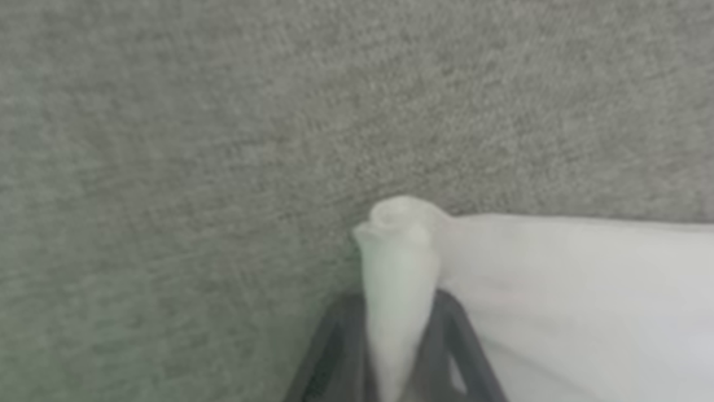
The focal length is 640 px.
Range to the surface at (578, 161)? 4.0 inches.
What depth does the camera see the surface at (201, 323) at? 3.5 inches.
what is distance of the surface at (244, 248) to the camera 3.6 inches.
